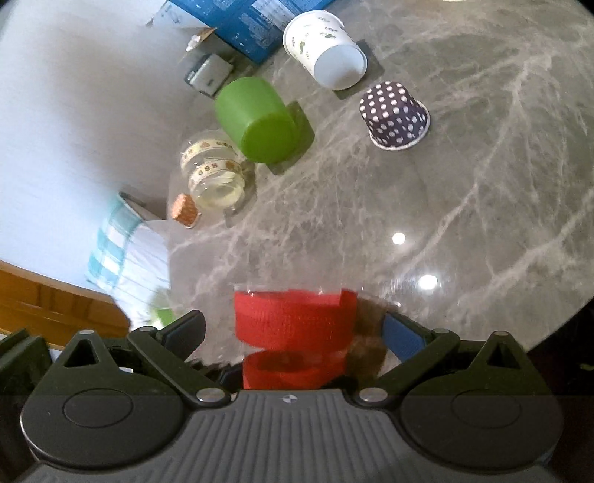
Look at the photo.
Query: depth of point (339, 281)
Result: Somewhere near 17.7 centimetres.
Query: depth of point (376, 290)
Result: Somewhere near 15.7 centimetres.
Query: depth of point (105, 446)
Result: Somewhere near 3.2 centimetres.
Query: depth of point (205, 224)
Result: Somewhere near 32.6 centimetres.
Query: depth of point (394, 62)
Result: Somewhere near 19.4 centimetres.
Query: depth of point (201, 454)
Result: Somewhere near 3.7 centimetres.
